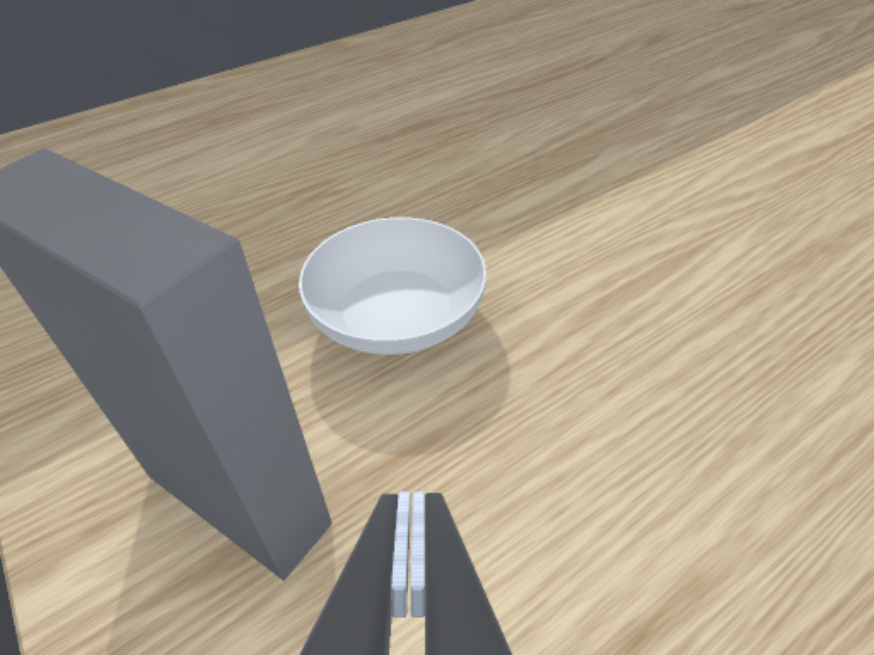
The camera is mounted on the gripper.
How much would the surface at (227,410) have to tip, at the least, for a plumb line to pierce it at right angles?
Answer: 90 deg
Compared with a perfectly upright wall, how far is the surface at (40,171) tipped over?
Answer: 90 deg
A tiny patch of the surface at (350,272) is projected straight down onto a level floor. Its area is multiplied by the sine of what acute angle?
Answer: 55 deg
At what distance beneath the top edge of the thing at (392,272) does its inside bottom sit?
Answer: 1.0 in
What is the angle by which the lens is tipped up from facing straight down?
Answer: 44 deg
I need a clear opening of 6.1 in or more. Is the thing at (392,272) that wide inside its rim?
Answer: No
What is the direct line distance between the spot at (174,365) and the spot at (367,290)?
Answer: 8.5 in
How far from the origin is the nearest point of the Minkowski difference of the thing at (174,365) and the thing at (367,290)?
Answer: 2.8 in
